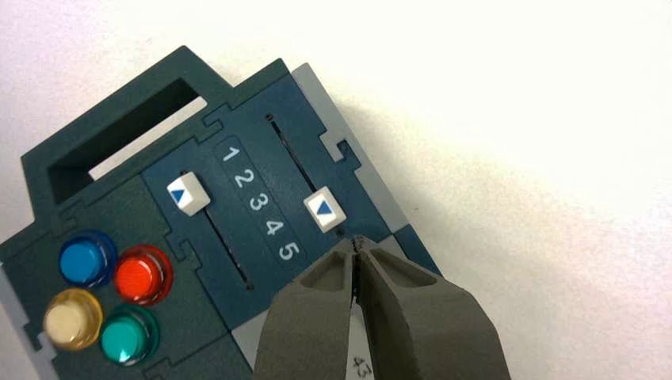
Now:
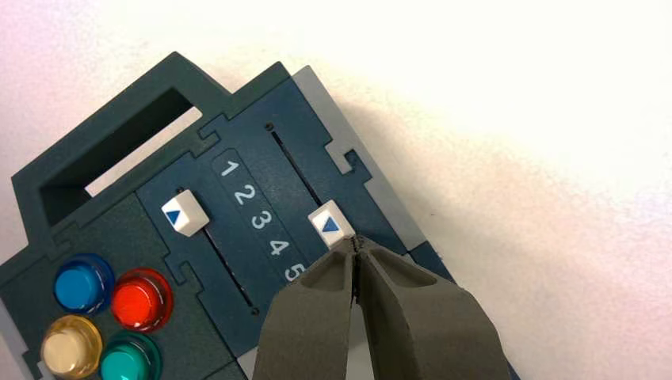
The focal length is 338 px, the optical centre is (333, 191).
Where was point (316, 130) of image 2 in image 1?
[312, 121]
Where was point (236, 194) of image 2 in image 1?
[236, 177]
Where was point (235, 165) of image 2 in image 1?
[236, 151]
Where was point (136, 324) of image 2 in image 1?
[136, 298]
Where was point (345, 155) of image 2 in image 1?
[338, 145]
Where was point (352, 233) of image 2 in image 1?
[343, 216]
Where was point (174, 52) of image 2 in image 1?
[183, 46]
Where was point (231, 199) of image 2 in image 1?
[231, 182]
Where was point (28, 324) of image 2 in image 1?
[30, 297]
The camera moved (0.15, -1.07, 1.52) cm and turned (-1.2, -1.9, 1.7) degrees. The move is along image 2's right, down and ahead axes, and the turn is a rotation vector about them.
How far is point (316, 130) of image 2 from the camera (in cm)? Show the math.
In image 1: (312, 121)
Lens distortion: small
Corrected for the turn = (312, 121) rotated by (1.2, 1.9, -1.7) degrees = (321, 114)
Shift in y = 114 - 130 = -16 px
Pixels from centre = 114 - 191 = -77 px
Depth = (focal length * move down - pixels from centre * move ahead) / shift = (338 * (-1.07) - (-77) * 1.52) / (-16) = (-361.66 - (-117.04)) / (-16) = -244.62 / (-16) = 15.3 cm
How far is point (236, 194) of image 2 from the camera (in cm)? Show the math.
In image 1: (236, 177)
Lens distortion: small
Corrected for the turn = (236, 177) rotated by (1.2, 1.9, -1.7) degrees = (247, 173)
Shift in y = 173 - 194 = -21 px
Pixels from centre = 173 - 191 = -18 px
Depth = (focal length * move down - pixels from centre * move ahead) / shift = (338 * (-1.07) - (-18) * 1.52) / (-21) = (-361.66 - (-27.36)) / (-21) = -334.3 / (-21) = 15.9 cm
